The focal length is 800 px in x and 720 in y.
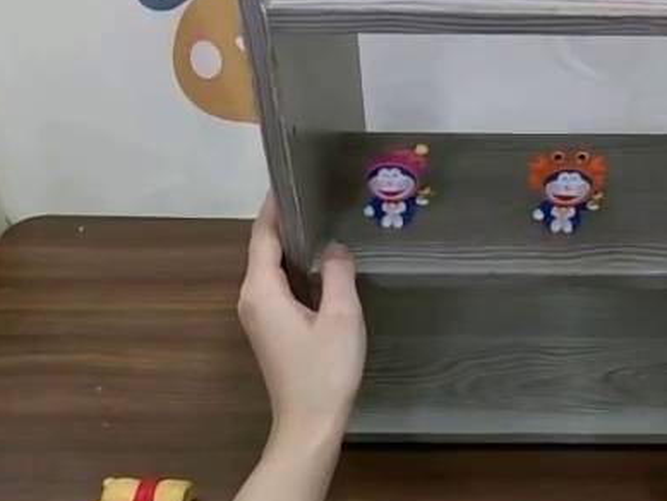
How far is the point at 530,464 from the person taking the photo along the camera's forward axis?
0.497 meters

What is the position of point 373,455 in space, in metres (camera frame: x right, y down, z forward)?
(0.027, 0.145, 0.512)

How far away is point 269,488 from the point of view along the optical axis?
0.354 metres

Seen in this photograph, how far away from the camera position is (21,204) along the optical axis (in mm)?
746

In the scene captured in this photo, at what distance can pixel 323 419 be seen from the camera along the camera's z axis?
14.08 inches

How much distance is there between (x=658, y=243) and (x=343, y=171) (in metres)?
0.187

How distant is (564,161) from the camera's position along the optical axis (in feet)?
1.285

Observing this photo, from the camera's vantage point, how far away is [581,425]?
0.497m

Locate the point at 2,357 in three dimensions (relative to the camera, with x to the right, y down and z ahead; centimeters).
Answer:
(-23.4, 8.5, 61.8)

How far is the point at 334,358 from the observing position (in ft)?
1.189

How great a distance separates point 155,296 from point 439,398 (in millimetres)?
263

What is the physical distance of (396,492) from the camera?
0.487 meters

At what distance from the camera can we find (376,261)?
0.405m

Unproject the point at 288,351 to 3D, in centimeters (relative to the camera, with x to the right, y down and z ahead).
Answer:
(-1.9, 5.0, 36.6)
